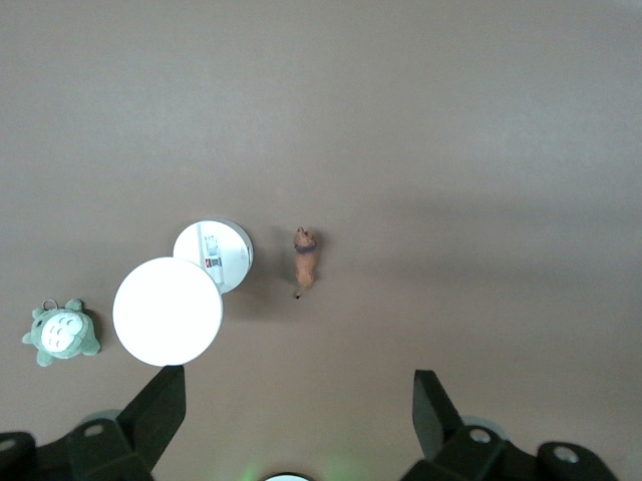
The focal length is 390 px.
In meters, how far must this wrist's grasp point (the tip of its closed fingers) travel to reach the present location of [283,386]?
0.558

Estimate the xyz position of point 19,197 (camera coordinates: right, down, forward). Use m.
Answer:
(-0.487, -0.075, 0.615)

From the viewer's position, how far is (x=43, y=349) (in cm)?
60.9

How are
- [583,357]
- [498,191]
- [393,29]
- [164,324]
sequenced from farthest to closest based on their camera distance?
[583,357] → [498,191] → [393,29] → [164,324]

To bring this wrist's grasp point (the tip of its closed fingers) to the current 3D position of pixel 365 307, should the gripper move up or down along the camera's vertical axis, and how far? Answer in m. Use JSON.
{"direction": "down", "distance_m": 0.042}

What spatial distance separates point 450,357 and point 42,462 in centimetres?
65.8

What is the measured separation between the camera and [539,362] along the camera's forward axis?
0.674 metres

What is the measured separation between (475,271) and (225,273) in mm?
406

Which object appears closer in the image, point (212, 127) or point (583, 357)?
point (212, 127)

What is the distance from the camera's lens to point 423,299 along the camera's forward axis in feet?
2.131

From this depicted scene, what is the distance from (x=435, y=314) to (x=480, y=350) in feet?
0.349

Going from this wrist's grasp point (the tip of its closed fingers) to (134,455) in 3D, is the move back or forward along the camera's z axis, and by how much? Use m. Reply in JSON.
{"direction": "back", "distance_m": 0.076}

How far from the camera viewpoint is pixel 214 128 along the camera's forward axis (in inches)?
23.32

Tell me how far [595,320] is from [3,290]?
100.4 cm

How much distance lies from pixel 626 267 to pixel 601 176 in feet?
0.526

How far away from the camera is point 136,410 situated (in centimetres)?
11.6

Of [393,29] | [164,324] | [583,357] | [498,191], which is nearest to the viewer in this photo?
[164,324]

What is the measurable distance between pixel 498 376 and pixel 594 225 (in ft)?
0.979

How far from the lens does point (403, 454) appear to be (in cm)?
71.5

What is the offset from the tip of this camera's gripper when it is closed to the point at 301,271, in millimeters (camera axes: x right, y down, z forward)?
(-24, -23, 421)

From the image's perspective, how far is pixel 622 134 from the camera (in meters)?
0.591

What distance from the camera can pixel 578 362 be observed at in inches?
26.52

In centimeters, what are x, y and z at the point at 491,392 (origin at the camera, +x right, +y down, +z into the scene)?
(29.7, 26.3, 68.7)

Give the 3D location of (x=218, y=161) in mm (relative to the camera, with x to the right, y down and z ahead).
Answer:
(-165, -129, 603)

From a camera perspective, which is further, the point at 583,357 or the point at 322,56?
the point at 583,357

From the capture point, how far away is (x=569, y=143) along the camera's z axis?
59.5 centimetres
